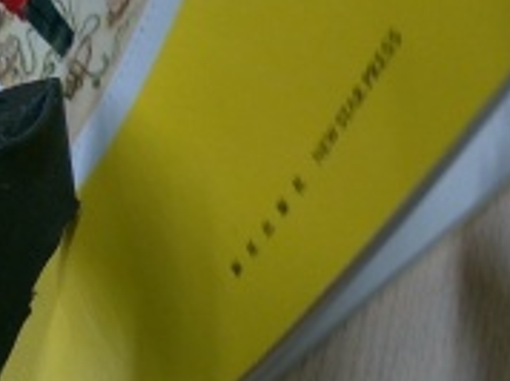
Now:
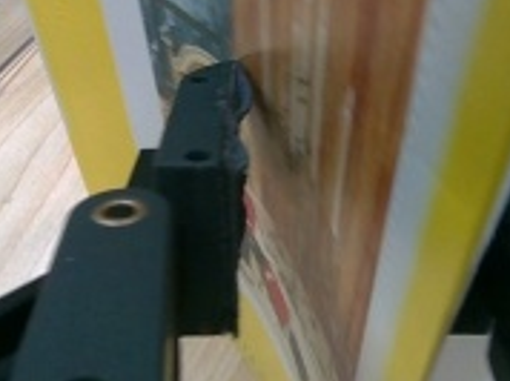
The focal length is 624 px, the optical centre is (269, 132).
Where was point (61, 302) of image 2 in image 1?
on the gripper
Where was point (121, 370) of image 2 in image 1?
on the gripper
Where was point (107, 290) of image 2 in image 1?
on the gripper
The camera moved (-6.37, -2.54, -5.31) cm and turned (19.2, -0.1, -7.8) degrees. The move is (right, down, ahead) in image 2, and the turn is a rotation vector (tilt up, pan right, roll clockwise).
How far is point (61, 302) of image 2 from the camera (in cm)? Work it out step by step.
Match in image 1: it moves with the camera, so can't triangulate
Estimated depth ≈ 6.0 cm
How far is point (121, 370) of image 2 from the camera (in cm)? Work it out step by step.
Match in image 1: it moves with the camera, so can't triangulate
Estimated depth ≈ 5.2 cm
